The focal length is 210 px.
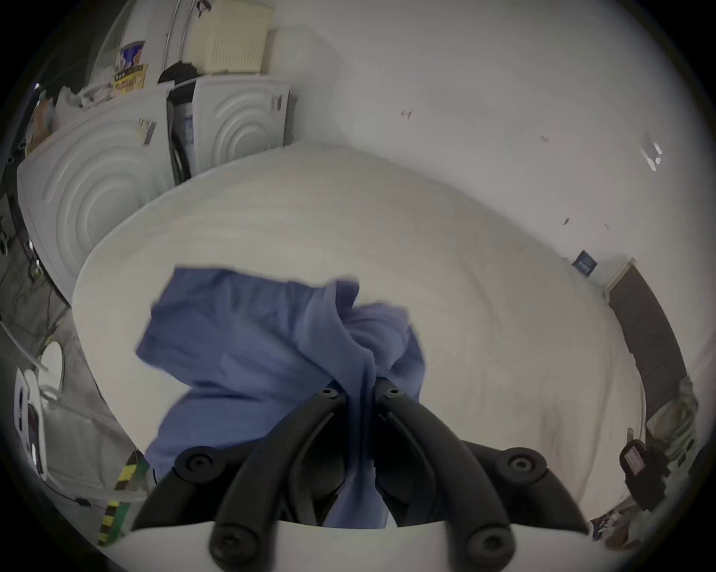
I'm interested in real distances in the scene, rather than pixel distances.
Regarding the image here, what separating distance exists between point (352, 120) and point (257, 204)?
85.6cm

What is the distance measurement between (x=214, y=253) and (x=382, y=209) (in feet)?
1.198

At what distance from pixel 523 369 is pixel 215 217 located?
630 mm

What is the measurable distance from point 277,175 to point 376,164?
16.22 inches

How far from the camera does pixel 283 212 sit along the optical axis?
389 mm

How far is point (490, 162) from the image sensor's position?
29.88 inches

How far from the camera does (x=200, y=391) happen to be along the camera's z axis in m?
0.160

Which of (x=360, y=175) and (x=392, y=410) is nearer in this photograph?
(x=392, y=410)

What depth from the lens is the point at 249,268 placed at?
285mm

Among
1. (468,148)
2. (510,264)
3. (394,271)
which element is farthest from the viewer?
(468,148)

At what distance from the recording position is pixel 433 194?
653mm

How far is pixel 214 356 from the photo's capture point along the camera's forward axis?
0.605ft

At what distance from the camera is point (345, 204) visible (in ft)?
1.488

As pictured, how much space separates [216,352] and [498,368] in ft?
1.255

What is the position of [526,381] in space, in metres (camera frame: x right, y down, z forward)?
(0.285, 0.161, 0.263)

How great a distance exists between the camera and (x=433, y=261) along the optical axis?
1.286ft

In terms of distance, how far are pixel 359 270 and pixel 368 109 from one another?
979 millimetres

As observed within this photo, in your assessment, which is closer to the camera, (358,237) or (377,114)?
(358,237)

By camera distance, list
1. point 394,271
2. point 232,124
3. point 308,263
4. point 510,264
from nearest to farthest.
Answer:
point 308,263, point 394,271, point 510,264, point 232,124

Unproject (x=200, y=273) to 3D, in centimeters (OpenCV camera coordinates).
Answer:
(-22.1, -1.8, 24.5)

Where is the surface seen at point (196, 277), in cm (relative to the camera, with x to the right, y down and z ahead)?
(-22.3, -1.2, 23.9)

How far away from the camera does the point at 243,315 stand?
222mm
